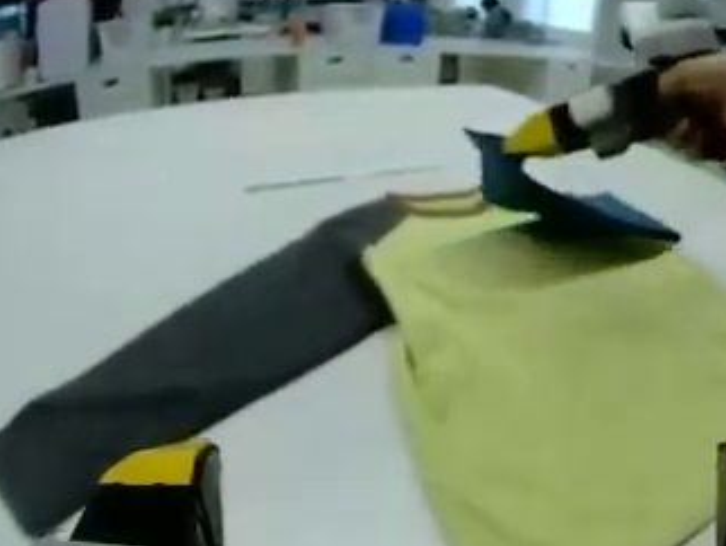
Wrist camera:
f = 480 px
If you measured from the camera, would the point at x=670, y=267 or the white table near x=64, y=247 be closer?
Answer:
Closer: the point at x=670, y=267
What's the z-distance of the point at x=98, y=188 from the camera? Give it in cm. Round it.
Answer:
Somewhere near 60 cm.
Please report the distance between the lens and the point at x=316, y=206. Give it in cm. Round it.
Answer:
That's 52 cm.
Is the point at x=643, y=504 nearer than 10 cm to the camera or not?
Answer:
no
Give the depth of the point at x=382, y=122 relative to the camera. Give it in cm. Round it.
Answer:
Estimated at 85 cm.
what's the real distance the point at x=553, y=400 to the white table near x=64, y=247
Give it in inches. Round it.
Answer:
My estimate is 20 in.
